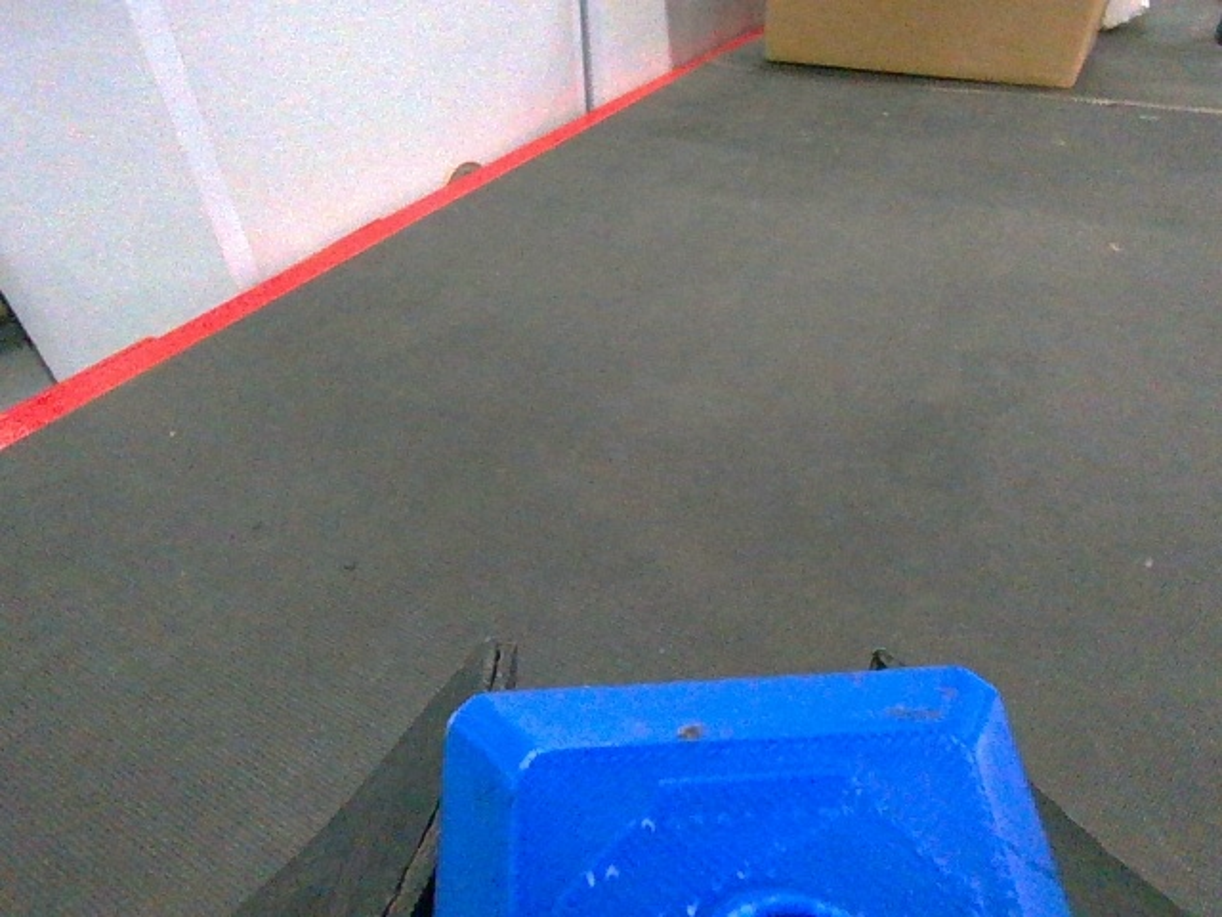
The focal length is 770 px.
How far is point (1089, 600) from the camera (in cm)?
36.9
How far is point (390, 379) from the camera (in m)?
0.55
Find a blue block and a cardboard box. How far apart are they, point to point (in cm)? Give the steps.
Blue block: at (867, 793), depth ~ 5.9 cm
Cardboard box: at (1037, 42), depth ~ 105.5 cm
Gap in the image plane ~ 84.4 cm
Depth gap = 105.5 - 5.9 = 99.6 cm
Total distance = sqrt(gap in the image plane**2 + depth gap**2) = sqrt(84.4**2 + 99.6**2) = 130.6 cm
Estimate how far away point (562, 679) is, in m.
0.35
